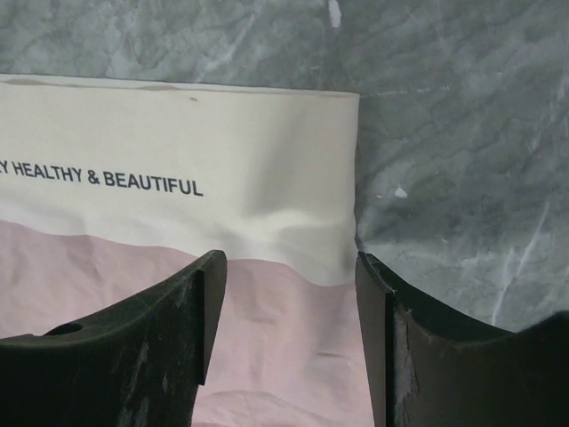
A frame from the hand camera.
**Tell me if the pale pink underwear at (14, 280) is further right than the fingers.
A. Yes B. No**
B.

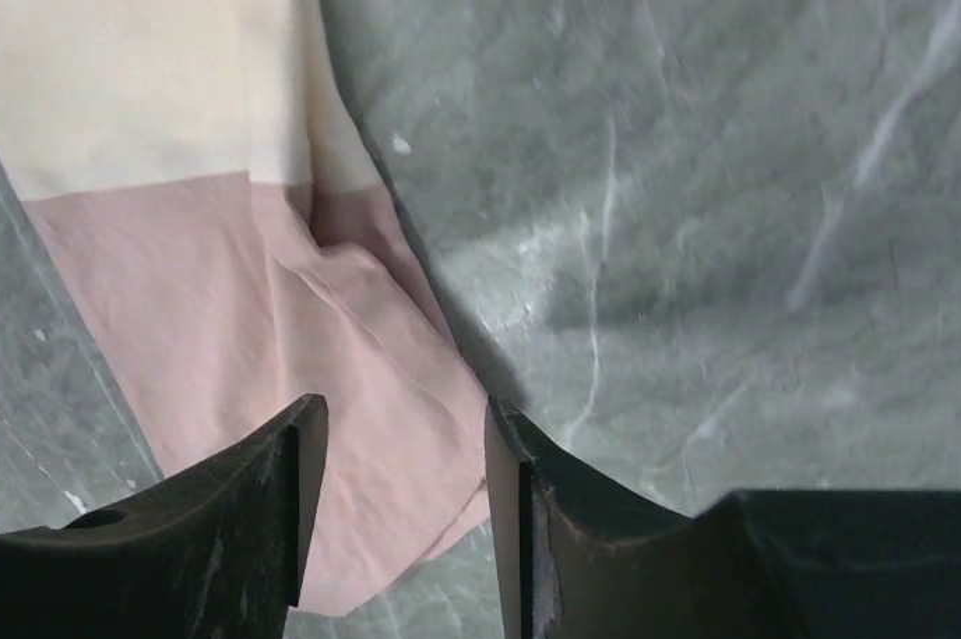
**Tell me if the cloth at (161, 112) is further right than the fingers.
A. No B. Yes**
A.

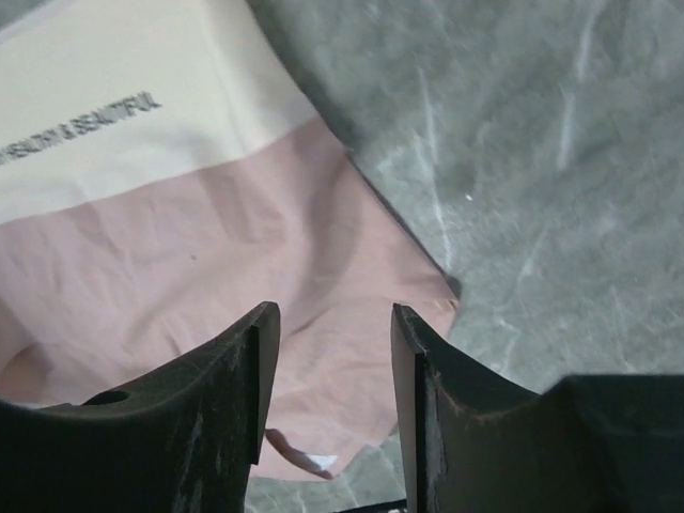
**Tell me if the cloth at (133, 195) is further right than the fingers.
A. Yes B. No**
B.

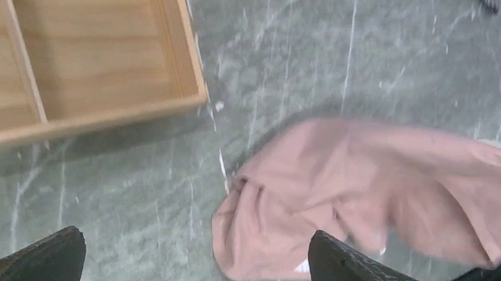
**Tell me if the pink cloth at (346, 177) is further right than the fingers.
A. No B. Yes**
B.

